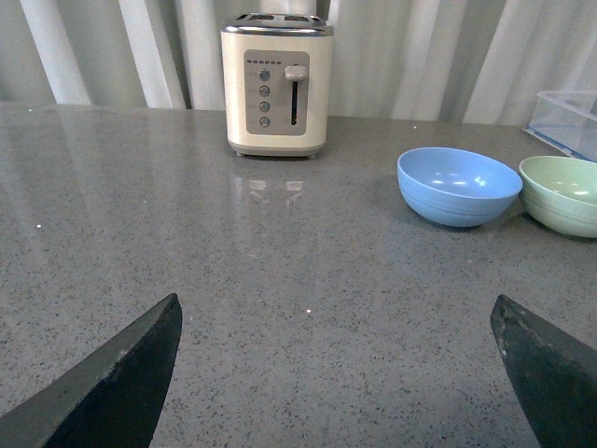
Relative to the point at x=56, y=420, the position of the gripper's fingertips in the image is higher.
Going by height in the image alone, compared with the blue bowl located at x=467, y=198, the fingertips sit lower.
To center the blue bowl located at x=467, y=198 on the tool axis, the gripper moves 6 inches right and 3 inches down.
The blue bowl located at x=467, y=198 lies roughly 12 inches from the fingertips.
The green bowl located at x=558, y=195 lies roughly 15 inches from the fingertips.
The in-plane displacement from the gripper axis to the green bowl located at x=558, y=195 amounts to 10 inches right and 4 inches down.
